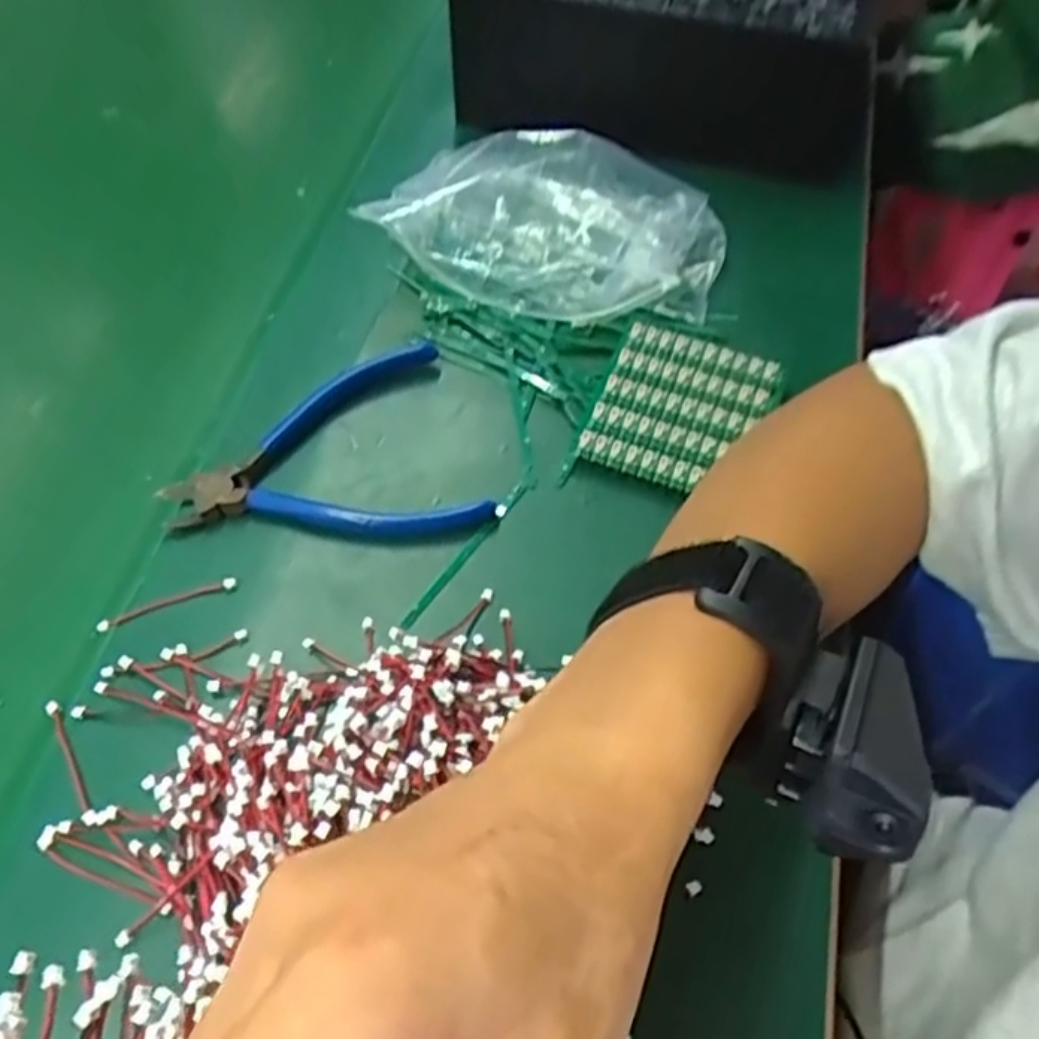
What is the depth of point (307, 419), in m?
0.404
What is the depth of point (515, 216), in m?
0.425
